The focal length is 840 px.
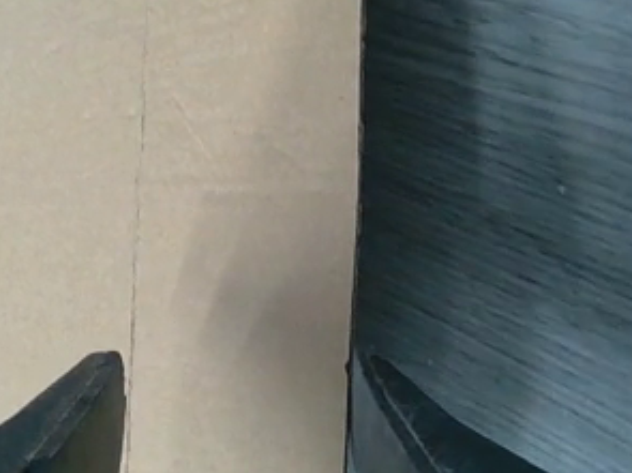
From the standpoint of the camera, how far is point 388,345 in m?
0.194

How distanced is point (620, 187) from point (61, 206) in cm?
13.2

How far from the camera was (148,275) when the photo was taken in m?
0.188

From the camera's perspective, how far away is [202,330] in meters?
0.177

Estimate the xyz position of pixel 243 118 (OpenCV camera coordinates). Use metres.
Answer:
(-0.015, -0.024, 0.173)

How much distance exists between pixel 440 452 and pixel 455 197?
87 millimetres

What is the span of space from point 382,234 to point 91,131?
0.249 ft

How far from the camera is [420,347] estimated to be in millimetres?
189

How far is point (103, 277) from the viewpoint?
19.9 centimetres

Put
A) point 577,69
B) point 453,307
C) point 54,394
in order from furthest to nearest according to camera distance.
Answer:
point 453,307 → point 577,69 → point 54,394

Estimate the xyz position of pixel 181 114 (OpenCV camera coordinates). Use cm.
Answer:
(-3.0, -2.7, 18.4)

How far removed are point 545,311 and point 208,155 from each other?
7.5cm

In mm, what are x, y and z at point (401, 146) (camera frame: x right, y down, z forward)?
(18, -19, 182)

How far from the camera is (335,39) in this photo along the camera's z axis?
0.160m

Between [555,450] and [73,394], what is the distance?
0.102 metres

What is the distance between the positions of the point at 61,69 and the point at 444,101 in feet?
0.332

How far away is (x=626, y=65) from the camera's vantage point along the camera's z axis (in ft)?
0.495

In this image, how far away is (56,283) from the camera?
211mm

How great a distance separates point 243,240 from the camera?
17.1 cm

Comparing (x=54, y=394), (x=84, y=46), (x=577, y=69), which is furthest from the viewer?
(x=84, y=46)

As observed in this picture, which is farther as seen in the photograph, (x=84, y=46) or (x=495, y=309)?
(x=84, y=46)

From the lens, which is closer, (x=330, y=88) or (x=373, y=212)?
(x=330, y=88)

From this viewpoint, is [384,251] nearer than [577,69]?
No
